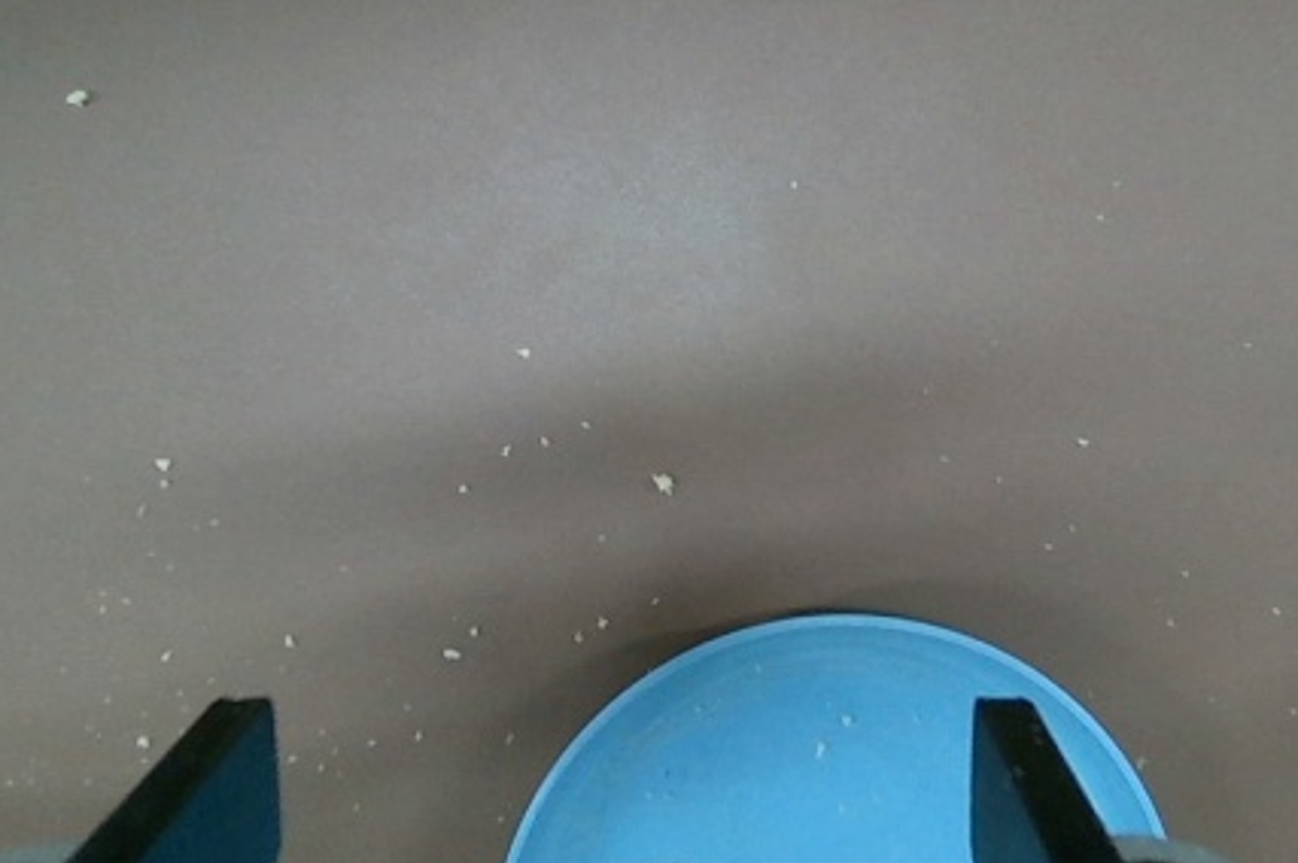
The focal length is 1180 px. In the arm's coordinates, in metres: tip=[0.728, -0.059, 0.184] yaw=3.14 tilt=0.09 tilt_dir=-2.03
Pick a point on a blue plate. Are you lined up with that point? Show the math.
Blue plate: at (749, 828)
Where the gripper would land: (645, 480)
Gap right in the image: about 0.029 m
Gap up in the image: about -0.103 m
Image right, in the arm's axes = (cos(yaw), sin(yaw)) = (cos(3.14), sin(3.14)) = (-1.000, 0.002)
Image up, in the arm's axes = (-sin(yaw), cos(yaw)) = (-0.002, -1.000)
Move = gap right * image right + gap up * image up = 0.029 * (-1.000, 0.002) + (-0.103) * (-0.002, -1.000) = (-0.029, 0.103) m
Goal = tip + move = (0.728, -0.059) + (-0.029, 0.103) = (0.699, 0.044) m
Length of the move = sqrt((-0.029)^2 + 0.103^2) = 0.107 m
Lined up (within 0.02 m)? 0.107 >= 0.02, so no
